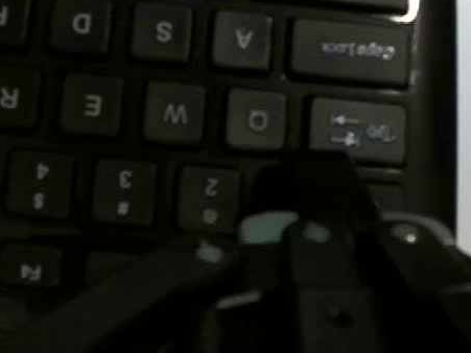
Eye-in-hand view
**width of the key seen at (345, 52)?**
0.014 m

**Figure out the length of the key seen at (345, 52).**
0.028 m

**Camera distance of the key seen at (345, 52)?**
0.180 m

